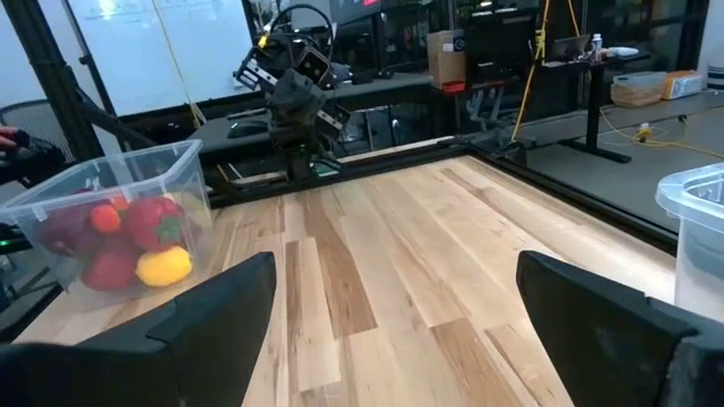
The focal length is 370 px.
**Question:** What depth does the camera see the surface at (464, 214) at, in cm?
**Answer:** roughly 54.9 centimeters

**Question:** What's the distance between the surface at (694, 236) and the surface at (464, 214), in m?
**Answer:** roughly 0.356 meters

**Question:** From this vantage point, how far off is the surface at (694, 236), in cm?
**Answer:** roughly 19.5 centimeters

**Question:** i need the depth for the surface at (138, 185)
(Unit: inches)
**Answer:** roughly 15.7 inches

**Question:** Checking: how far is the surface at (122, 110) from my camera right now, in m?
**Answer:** roughly 2.969 meters

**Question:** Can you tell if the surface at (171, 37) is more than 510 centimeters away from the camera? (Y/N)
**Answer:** N

